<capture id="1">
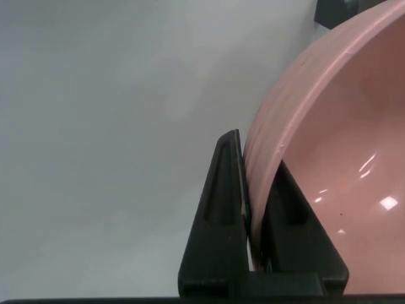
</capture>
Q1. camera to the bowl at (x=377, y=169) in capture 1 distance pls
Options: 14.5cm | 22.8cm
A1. 14.5cm

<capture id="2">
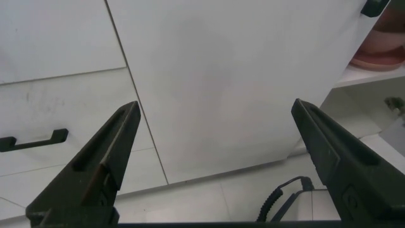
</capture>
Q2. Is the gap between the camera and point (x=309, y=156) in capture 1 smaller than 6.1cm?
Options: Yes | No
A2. No

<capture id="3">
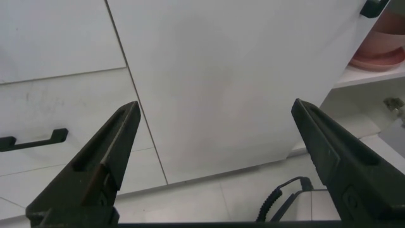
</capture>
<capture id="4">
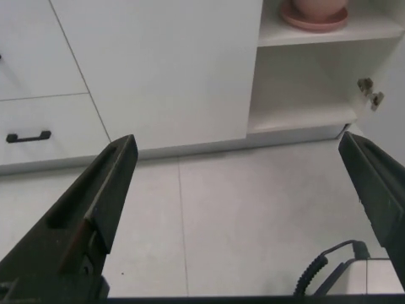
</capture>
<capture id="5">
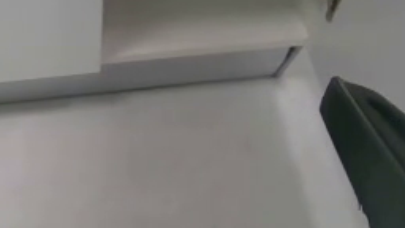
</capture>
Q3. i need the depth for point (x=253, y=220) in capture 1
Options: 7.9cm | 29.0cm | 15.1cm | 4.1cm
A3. 7.9cm

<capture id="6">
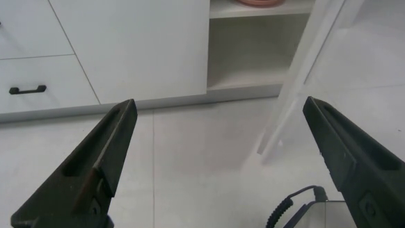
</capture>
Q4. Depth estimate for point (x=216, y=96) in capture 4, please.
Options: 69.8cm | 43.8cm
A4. 69.8cm

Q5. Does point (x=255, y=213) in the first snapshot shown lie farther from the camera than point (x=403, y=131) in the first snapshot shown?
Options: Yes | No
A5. No

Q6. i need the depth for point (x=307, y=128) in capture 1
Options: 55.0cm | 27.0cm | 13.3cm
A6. 13.3cm

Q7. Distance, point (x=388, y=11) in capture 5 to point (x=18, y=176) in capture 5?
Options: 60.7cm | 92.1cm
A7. 60.7cm

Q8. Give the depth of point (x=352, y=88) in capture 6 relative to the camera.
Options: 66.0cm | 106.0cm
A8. 106.0cm

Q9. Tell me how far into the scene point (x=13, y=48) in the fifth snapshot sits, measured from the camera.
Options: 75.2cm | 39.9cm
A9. 75.2cm

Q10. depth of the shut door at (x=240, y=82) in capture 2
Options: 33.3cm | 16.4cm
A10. 33.3cm

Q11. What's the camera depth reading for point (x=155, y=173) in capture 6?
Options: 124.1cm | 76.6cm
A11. 76.6cm

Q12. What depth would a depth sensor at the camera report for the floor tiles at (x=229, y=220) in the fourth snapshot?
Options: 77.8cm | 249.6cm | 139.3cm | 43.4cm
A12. 77.8cm

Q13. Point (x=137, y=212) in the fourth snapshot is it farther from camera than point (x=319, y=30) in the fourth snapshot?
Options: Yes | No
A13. Yes

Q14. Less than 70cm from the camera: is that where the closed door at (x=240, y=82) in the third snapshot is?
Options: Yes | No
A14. Yes

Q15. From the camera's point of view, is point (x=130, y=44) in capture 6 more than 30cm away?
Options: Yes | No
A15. Yes

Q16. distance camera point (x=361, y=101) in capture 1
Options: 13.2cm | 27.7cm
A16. 13.2cm

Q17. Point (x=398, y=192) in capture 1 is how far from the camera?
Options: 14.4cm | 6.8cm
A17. 14.4cm

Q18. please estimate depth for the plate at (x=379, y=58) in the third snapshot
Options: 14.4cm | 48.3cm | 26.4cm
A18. 48.3cm

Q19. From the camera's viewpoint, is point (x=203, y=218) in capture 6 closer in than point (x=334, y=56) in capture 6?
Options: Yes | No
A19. Yes

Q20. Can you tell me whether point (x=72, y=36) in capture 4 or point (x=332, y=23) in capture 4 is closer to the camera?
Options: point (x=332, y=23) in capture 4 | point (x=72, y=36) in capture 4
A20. point (x=72, y=36) in capture 4

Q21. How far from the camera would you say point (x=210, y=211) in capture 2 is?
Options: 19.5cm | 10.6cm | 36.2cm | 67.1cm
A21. 67.1cm

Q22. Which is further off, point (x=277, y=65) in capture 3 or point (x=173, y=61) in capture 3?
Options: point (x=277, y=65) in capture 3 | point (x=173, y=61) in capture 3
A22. point (x=277, y=65) in capture 3

